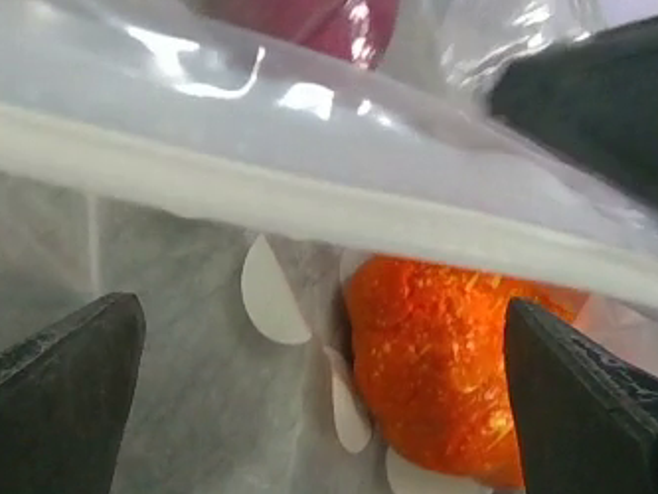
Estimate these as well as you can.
(1) What's the depth of the point at (x=210, y=226) in this frame? Give it in cm. Return JSON.
Solution: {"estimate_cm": 18.6}
(2) quick check: the point at (x=404, y=34) or the point at (x=378, y=425) closer to cam? Return JSON.
Solution: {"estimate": "point at (x=378, y=425)"}
(3) For this image, determine the depth of the point at (x=32, y=8). Give it in cm. Return JSON.
Solution: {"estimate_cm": 15.9}
(4) Work out how far the point at (x=32, y=8) is from the point at (x=4, y=489). Give it in cm. Return JSON.
Solution: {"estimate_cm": 10.5}
